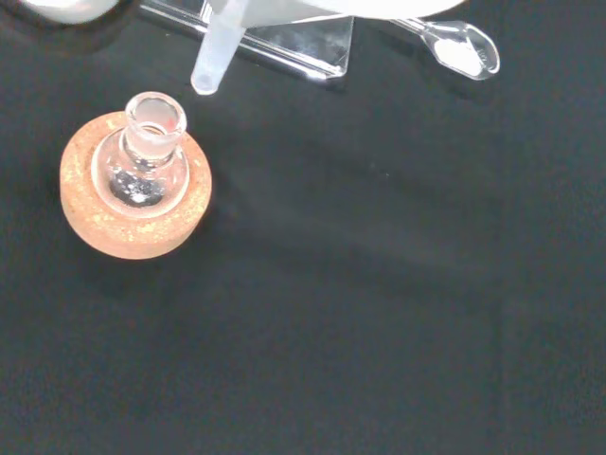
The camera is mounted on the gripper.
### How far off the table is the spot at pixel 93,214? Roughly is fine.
Around 3 centimetres

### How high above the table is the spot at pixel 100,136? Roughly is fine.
Around 3 centimetres

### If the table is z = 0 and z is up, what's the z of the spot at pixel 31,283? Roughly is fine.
Around 0 centimetres

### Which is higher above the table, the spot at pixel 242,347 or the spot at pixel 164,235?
The spot at pixel 164,235

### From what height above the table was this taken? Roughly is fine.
Around 33 centimetres

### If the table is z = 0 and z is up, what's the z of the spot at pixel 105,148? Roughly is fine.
Around 4 centimetres

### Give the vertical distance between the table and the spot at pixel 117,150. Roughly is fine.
Around 5 centimetres

